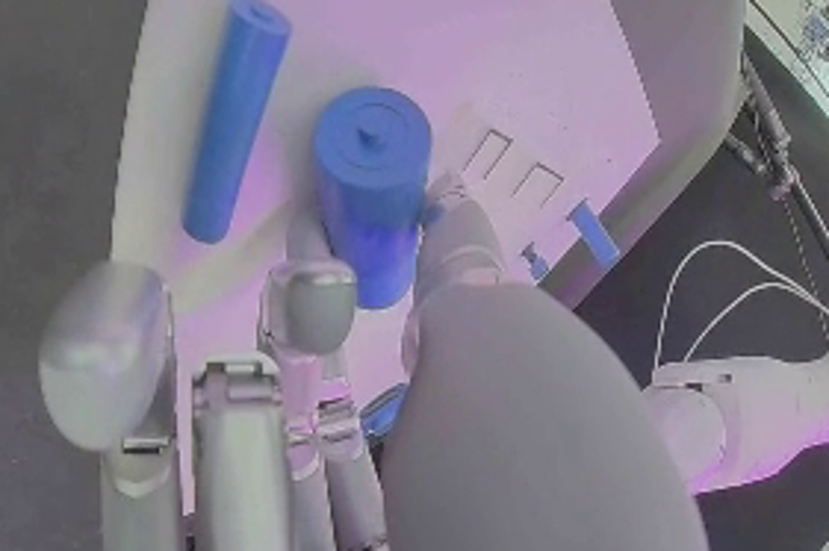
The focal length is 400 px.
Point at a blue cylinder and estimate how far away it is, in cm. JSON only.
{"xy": [255, 36], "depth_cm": 6.8}
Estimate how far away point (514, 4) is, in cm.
11.7
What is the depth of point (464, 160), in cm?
14.7
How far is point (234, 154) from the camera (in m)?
0.084
